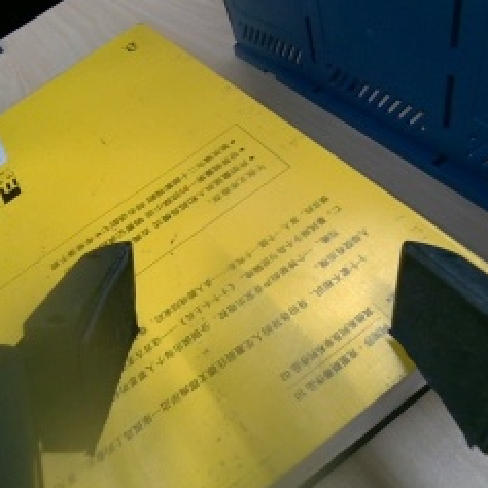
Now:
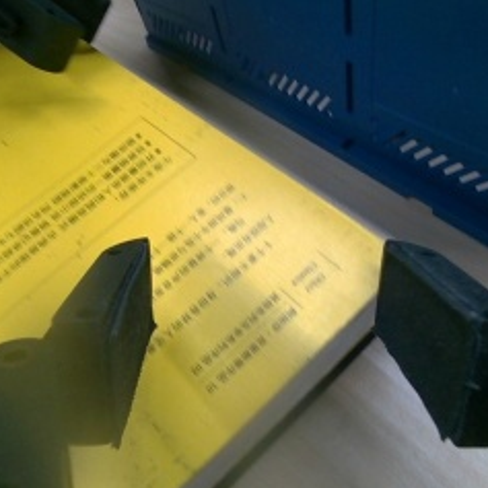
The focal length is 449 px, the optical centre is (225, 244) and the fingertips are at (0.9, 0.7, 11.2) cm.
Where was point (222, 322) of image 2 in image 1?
[313, 330]
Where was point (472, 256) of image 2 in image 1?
out of view
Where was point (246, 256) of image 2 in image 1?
[338, 268]
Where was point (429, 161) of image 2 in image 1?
out of view
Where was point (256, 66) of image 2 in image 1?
[347, 78]
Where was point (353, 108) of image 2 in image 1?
[449, 123]
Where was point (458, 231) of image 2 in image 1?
out of view
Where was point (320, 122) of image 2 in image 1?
[411, 137]
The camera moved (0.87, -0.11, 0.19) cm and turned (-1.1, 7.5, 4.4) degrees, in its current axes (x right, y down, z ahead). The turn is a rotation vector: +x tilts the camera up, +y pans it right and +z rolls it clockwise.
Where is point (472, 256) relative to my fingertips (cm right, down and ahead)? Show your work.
Match in image 1: out of view, so can't triangulate
Depth ~ 16.3 cm
Right of the camera = (x - centre x) * depth / focal length = (472 - 225) * 16.3 / 449 = 9.0 cm
Down from the camera = (y - centre y) * depth / focal length = (256 - 244) * 16.3 / 449 = 0.4 cm
From the fingertips = (right, down, depth) - fingertips = (9.0, 0.4, 16.3) - (0.9, 0.7, 11.2) = (8.1, -0.3, 5.1) cm
Between the fingers? no
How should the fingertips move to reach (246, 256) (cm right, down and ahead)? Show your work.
Match in image 1: (338, 268)
Lens distortion: small
With the camera's turn undone = (338, 268) rotated by (1.1, -7.5, -4.4) degrees = (278, 253)
Shift in x = 278 - 246 = 32 px
Pixels from centre = 278 - 225 = 53 px
Depth = (focal length * move right - pixels from centre * move ahead) / shift = (449 * 0.87 - 53 * 0.19) / 32 = (390.63 - 10.07) / 32 = 380.56 / 32 = 11.9 cm
Right of the camera = (x - centre x) * depth / focal length = (246 - 225) * 11.9 / 449 = 0.6 cm
Down from the camera = (y - centre y) * depth / focal length = (256 - 244) * 11.9 / 449 = 0.3 cm
From the fingertips = (right, down, depth) - fingertips = (0.6, 0.3, 11.9) - (0.9, 0.7, 11.2) = (-0.3, -0.4, 0.7) cm
Between the fingers? maybe
